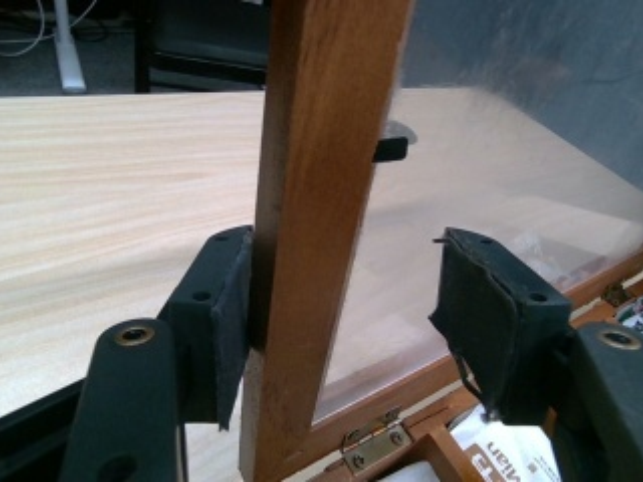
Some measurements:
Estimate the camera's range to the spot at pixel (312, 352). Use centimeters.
That's 9.0 centimeters.

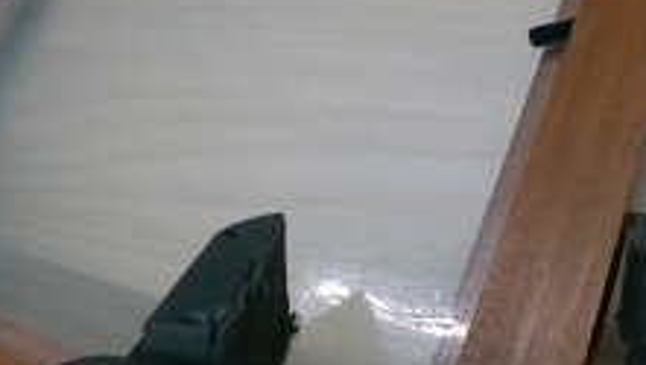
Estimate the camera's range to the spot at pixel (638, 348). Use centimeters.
That's 8.1 centimeters.

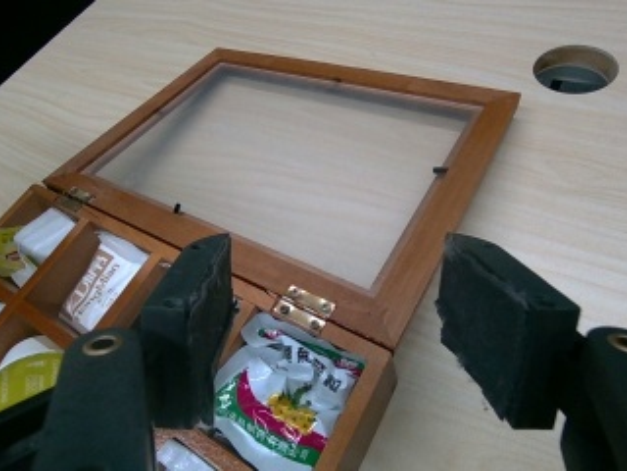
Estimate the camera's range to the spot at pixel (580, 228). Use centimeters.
That's 23.3 centimeters.

